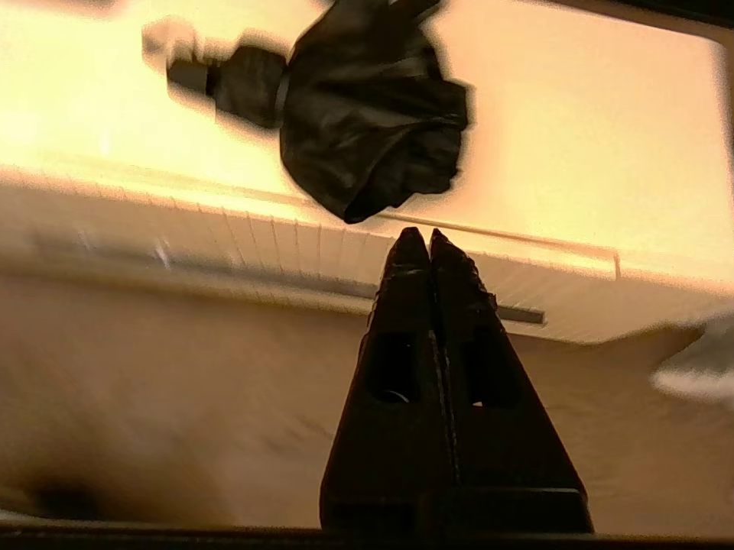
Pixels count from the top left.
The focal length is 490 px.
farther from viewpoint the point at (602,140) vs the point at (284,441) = point at (284,441)
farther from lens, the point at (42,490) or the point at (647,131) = point at (42,490)
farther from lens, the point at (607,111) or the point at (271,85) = point at (607,111)
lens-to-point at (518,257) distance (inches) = 17.4
